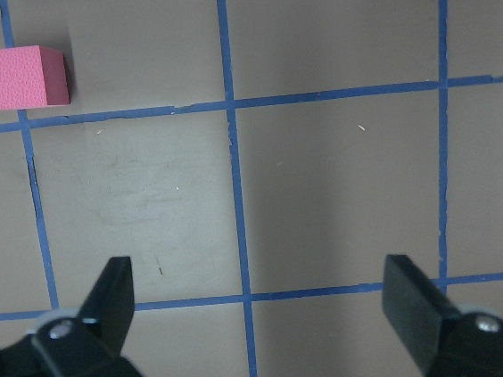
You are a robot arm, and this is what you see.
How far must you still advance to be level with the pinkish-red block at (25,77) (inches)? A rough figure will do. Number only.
11
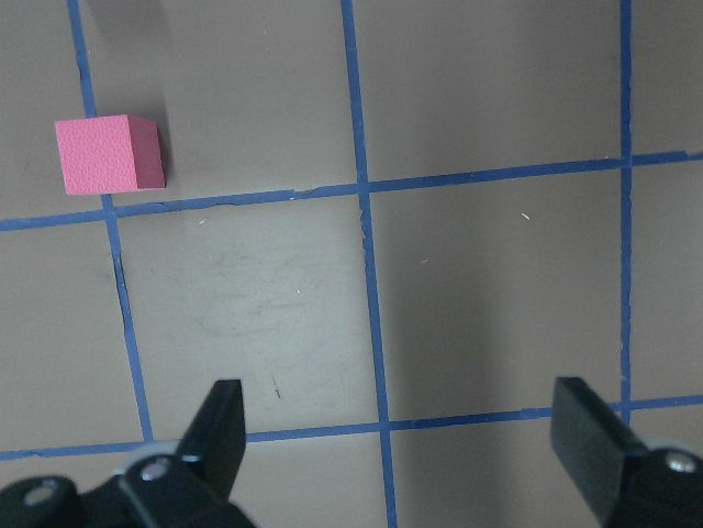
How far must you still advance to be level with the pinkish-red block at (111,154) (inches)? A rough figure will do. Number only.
11
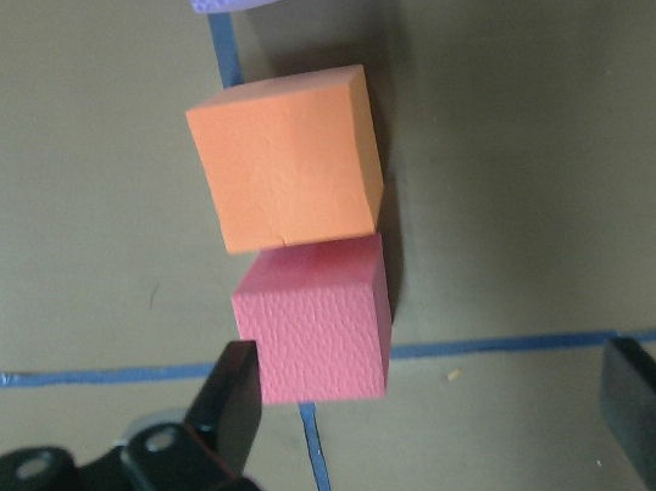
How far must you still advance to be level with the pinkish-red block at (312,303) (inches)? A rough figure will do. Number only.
3
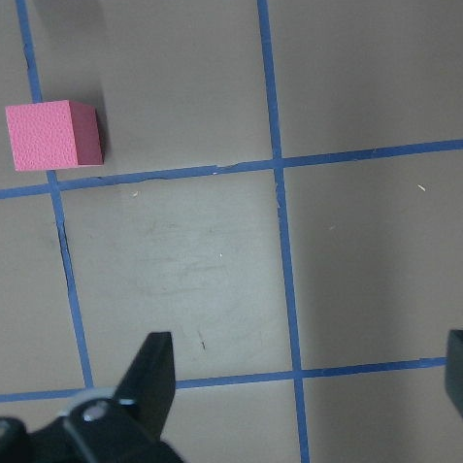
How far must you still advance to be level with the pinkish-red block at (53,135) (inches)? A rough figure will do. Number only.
11
